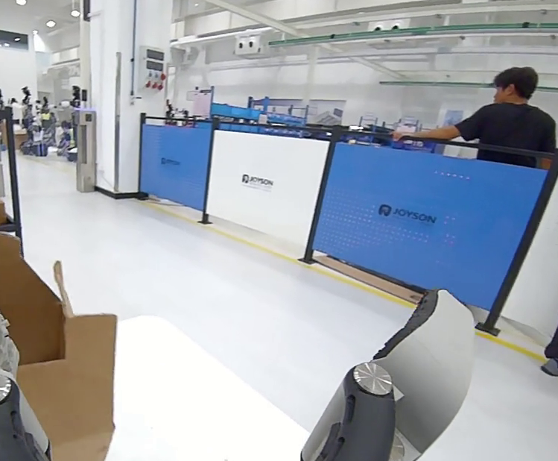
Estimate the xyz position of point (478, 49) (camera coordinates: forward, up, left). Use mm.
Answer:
(5706, 2420, -2641)

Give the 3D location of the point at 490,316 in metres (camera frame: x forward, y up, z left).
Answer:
(2.644, -0.587, -1.373)

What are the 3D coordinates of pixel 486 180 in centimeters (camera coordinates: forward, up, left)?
(261.6, 30.0, -127.2)

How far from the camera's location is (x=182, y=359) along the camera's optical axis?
23.85 inches

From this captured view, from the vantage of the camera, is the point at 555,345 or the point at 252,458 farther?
the point at 555,345

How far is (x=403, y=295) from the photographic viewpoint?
9.714 feet

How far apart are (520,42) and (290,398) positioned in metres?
6.001

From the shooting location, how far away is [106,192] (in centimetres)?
428.0

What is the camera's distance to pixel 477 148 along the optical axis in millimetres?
2617

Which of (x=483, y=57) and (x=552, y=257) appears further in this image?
(x=483, y=57)

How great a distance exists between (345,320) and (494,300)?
105.2 centimetres

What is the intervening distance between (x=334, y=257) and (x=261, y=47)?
12.953ft

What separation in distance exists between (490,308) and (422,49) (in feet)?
14.621

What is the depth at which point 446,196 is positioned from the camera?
108.06 inches

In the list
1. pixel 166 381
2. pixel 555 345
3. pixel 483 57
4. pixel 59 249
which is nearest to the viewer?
pixel 166 381

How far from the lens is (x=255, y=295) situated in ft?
8.077

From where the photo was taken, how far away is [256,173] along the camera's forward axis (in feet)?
11.658

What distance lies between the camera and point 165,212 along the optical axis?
4169 millimetres

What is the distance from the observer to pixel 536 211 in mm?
2494

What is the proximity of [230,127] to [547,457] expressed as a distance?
338.0cm

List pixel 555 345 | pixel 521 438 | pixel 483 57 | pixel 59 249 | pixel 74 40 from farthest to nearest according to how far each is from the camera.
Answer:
pixel 483 57 → pixel 74 40 → pixel 59 249 → pixel 555 345 → pixel 521 438

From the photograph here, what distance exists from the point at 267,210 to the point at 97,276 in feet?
5.786

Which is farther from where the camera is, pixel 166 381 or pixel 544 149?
pixel 544 149
